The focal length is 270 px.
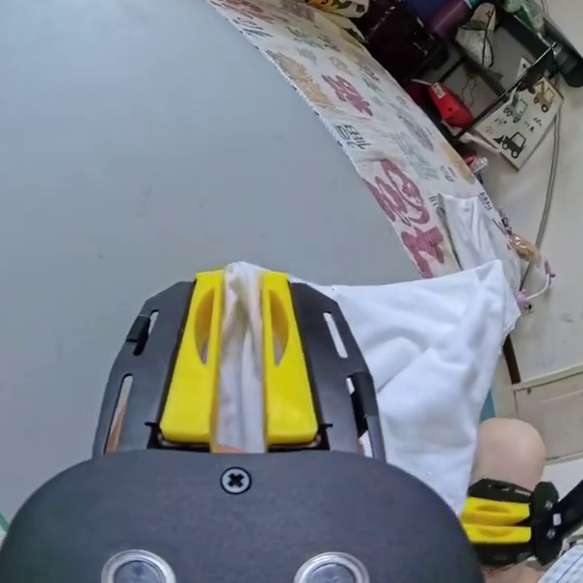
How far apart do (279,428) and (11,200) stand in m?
0.234

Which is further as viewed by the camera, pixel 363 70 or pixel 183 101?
pixel 363 70

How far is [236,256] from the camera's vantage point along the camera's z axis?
0.221 metres

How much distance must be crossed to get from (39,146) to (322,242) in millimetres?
288

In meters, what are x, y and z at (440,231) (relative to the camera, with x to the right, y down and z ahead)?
(0.325, -0.120, 0.536)

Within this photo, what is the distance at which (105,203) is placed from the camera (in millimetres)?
169

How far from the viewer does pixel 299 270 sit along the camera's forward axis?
0.253m

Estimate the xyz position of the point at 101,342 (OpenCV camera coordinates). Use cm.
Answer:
(-12.0, 3.6, 14.5)

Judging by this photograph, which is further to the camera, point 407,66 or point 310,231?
point 407,66

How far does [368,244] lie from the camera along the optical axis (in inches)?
12.80

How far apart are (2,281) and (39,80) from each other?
23.9 centimetres

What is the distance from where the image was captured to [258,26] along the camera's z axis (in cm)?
47.2

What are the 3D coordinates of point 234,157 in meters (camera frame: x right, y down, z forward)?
(-0.056, -0.139, 0.255)

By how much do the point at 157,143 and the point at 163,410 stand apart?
242 mm

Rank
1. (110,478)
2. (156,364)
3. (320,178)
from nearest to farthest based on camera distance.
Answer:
(110,478), (156,364), (320,178)

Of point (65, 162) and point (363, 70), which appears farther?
point (363, 70)

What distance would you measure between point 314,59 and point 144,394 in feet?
2.590

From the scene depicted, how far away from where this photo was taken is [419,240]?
46.9 centimetres

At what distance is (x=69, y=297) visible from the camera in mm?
139

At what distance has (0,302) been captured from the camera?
108 mm

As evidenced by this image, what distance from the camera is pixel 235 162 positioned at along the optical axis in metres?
0.254

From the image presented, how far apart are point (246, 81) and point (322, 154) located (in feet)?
0.531

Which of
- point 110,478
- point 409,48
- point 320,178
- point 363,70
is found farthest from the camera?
point 409,48
